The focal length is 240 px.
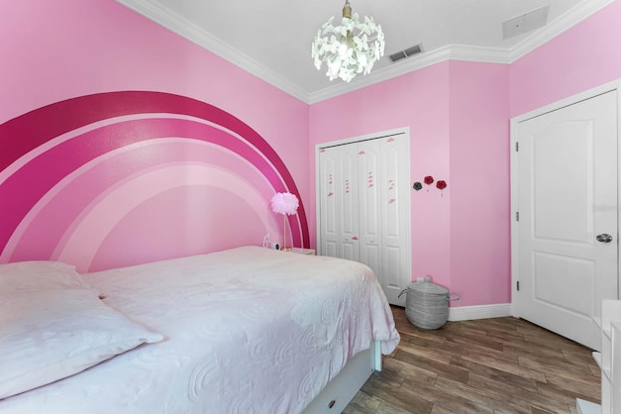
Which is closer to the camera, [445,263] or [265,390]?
[265,390]

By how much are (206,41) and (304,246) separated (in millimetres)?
2619

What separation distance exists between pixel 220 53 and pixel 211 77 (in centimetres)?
28

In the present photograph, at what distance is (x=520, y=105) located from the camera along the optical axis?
2455 mm

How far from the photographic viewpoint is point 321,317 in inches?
44.5

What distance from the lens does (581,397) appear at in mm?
1430

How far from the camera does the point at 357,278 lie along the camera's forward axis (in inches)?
56.6

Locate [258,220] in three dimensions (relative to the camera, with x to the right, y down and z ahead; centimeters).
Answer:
(-61, 16, 277)

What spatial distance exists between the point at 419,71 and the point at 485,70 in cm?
66

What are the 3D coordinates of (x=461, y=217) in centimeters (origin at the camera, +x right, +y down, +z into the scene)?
(159, 11, 250)

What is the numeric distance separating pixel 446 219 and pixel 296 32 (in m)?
2.40

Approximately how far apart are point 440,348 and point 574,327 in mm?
1189

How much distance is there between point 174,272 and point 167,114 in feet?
4.43

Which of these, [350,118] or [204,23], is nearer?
[204,23]

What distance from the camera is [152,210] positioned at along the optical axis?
1.90m

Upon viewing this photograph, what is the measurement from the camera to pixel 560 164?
2147 mm

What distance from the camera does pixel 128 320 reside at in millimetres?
735

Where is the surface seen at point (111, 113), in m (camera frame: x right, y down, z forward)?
(-1.43, -0.67, 1.69)

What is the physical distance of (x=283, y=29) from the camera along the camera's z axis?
7.23ft

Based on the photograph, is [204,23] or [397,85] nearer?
[204,23]

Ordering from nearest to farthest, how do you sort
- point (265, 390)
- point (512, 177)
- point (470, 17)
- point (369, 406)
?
point (265, 390) → point (369, 406) → point (470, 17) → point (512, 177)

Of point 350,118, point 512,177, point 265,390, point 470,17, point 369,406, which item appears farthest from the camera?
point 350,118

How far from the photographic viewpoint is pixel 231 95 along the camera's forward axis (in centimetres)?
250
